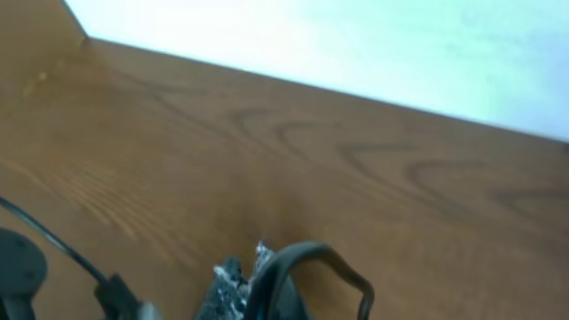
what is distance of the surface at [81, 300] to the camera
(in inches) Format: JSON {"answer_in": 23.0}
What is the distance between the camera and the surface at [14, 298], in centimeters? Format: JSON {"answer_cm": 24.6}
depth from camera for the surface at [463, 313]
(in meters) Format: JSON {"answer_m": 0.483}
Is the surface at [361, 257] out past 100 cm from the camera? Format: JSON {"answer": false}
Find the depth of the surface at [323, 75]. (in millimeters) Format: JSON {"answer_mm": 699}
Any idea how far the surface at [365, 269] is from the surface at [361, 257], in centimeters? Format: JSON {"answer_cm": 1.6}
